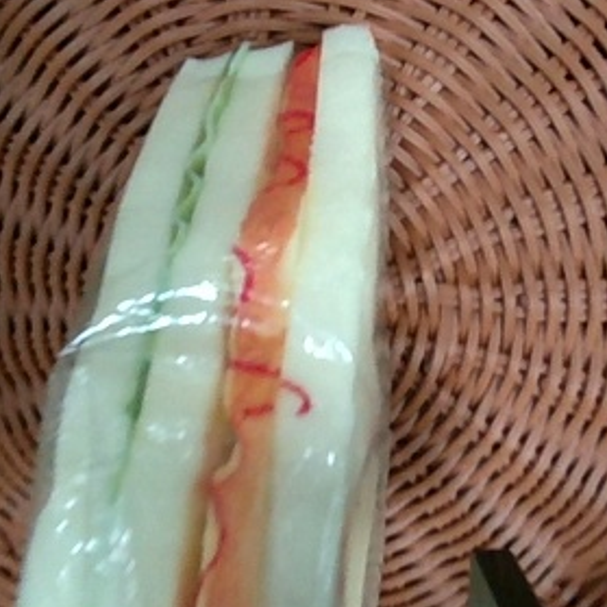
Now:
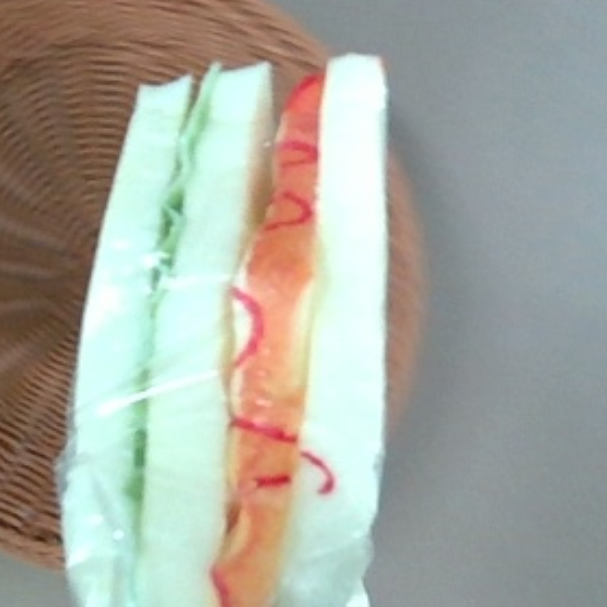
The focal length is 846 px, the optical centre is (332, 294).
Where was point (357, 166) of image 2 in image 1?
moved
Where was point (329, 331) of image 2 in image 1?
moved
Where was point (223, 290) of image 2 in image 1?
moved
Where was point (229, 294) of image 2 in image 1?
moved
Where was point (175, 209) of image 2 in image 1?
moved
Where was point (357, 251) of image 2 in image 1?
moved
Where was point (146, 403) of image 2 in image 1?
moved
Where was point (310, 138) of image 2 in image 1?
moved
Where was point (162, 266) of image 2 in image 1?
moved
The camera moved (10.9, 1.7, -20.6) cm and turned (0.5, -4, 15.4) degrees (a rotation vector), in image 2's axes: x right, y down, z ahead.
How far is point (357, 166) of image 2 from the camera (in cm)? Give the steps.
In image 1: it moved, so can't triangulate
Depth ≈ 14.3 cm
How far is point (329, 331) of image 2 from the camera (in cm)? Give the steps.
In image 1: it moved, so can't triangulate
Depth ≈ 12.5 cm
